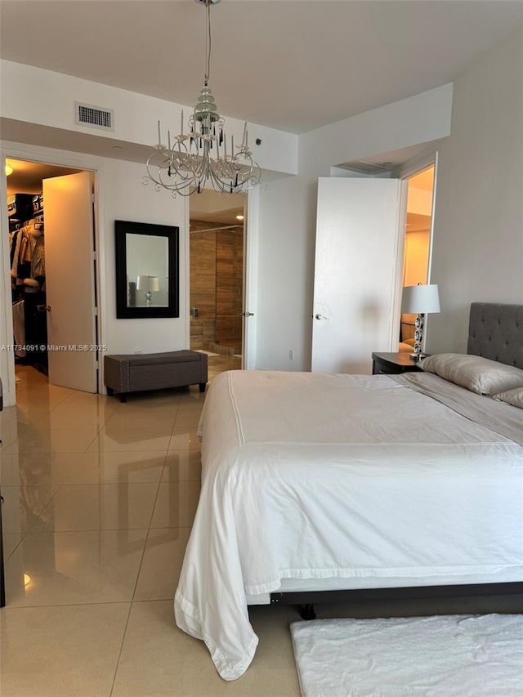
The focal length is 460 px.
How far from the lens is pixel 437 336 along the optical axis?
164 inches

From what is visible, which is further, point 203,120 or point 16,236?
point 16,236

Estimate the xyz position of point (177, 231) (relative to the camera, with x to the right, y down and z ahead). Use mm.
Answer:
(-986, -1376, 5391)

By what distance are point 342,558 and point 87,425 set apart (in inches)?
122

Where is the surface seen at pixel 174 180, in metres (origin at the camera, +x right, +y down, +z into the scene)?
(-0.96, -1.85, 5.06)

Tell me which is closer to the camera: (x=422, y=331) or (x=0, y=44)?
(x=0, y=44)

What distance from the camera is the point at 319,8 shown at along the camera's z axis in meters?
2.97

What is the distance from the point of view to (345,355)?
5055 millimetres

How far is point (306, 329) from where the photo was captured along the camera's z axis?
18.2 ft

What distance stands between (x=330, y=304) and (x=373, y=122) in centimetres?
188

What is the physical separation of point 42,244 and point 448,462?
643 cm

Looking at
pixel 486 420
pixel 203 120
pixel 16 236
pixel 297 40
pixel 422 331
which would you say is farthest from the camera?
pixel 16 236

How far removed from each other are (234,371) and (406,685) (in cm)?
201

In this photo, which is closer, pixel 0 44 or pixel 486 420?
pixel 486 420

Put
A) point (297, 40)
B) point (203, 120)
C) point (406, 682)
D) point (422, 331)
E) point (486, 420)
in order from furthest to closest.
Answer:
point (422, 331), point (297, 40), point (203, 120), point (486, 420), point (406, 682)

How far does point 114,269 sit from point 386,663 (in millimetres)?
4501

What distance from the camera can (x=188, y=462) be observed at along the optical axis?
10.6 feet

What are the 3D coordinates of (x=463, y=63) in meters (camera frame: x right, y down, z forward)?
(1.61, -2.27, 3.64)

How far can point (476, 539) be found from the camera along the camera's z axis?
162 centimetres

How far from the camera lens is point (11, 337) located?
4.57 metres

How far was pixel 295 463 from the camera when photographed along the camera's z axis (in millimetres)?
1586

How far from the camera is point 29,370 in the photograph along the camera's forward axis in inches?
263

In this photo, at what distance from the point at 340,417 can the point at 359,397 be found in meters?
0.43
